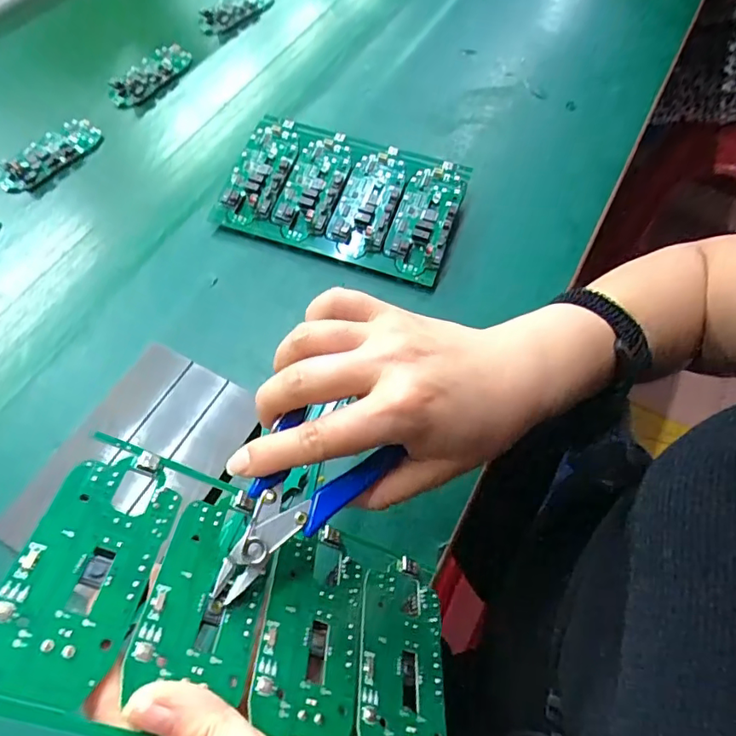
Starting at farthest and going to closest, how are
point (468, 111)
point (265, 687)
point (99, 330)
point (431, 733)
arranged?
point (468, 111)
point (99, 330)
point (431, 733)
point (265, 687)

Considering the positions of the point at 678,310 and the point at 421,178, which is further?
the point at 421,178

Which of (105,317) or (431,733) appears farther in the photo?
(105,317)

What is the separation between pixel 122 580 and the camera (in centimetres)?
20.1

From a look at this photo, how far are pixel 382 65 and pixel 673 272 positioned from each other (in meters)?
0.360

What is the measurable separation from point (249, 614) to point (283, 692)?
3.2 centimetres

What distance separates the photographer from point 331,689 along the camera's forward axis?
216mm

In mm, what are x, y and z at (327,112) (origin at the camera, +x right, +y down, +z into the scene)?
(-40, -256, 519)

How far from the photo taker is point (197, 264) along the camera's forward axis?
40.6 cm

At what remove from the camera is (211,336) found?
384 millimetres

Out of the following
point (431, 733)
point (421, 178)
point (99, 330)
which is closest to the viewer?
point (431, 733)

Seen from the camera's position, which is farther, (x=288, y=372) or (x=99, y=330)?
(x=99, y=330)

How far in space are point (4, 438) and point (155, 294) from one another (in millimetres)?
139

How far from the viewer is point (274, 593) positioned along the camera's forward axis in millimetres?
231

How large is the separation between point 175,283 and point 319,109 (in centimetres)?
25.0

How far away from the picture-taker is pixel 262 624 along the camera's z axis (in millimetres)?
219

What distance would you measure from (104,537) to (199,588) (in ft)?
0.143

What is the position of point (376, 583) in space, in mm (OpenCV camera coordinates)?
(4, 110, 265)

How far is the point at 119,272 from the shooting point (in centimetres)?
41.2

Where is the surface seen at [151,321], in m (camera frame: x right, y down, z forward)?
(-0.162, -0.035, 0.387)

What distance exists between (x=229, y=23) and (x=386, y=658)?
636mm

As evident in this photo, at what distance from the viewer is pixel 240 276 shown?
0.403m

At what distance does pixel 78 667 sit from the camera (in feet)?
0.574
